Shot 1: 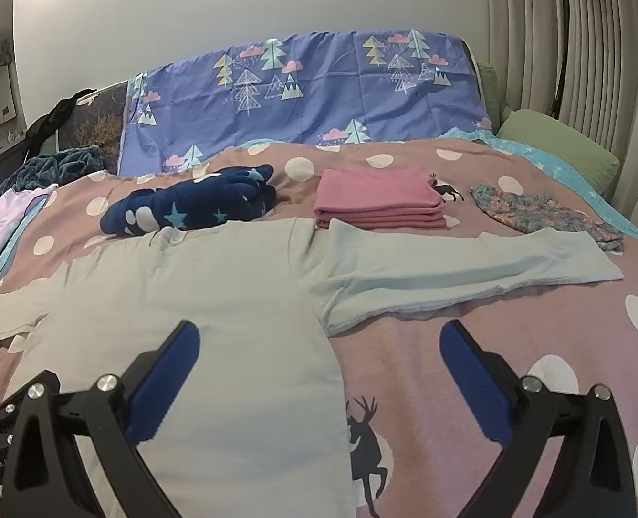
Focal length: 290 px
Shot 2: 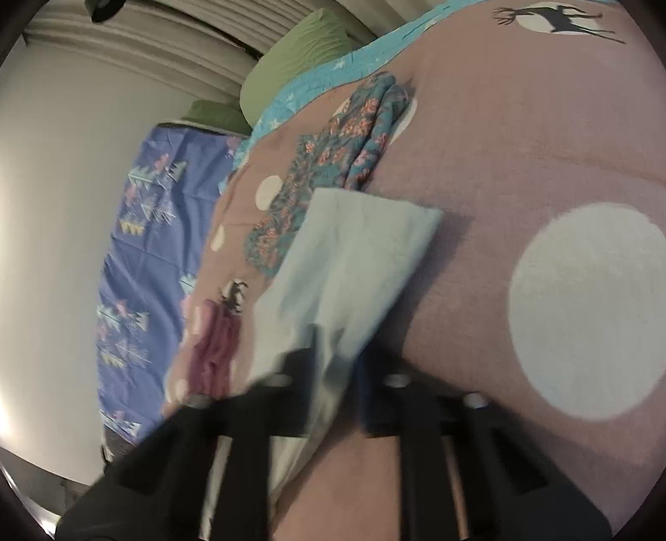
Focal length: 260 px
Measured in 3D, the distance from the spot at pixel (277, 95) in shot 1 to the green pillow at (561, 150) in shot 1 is 102.5 centimeters.
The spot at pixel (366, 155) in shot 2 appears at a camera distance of 16.2 centimeters.
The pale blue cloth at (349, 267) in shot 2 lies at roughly 13.1 centimeters from the camera.
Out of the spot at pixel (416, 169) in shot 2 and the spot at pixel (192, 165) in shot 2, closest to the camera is the spot at pixel (416, 169) in shot 2.
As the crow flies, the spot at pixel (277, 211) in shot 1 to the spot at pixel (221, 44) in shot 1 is 95.9 centimeters.
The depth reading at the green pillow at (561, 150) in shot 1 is 65.5 centimeters.
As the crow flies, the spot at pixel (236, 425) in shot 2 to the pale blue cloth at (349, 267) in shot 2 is 9.3 centimeters.
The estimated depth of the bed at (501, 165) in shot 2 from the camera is 8.5 centimeters.
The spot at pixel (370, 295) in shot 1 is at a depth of 29.7 centimeters.
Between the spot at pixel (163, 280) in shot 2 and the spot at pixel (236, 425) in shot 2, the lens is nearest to the spot at pixel (236, 425) in shot 2.
